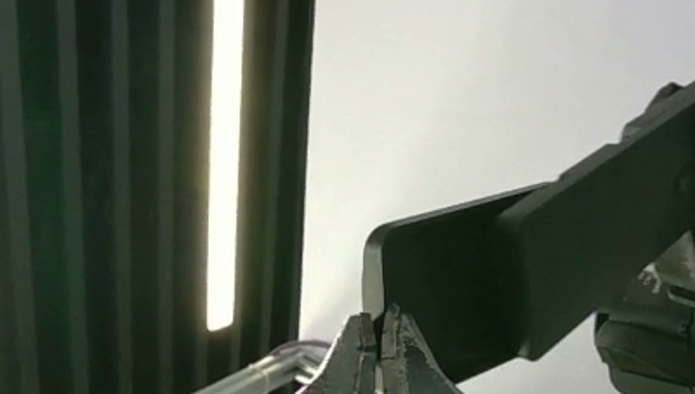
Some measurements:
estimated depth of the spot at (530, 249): 161 millimetres
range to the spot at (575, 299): 173 millimetres
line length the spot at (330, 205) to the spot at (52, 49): 1511 millimetres
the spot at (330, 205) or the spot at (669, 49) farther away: The spot at (330, 205)
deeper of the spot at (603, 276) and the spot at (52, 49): The spot at (52, 49)
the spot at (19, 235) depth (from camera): 2138 millimetres
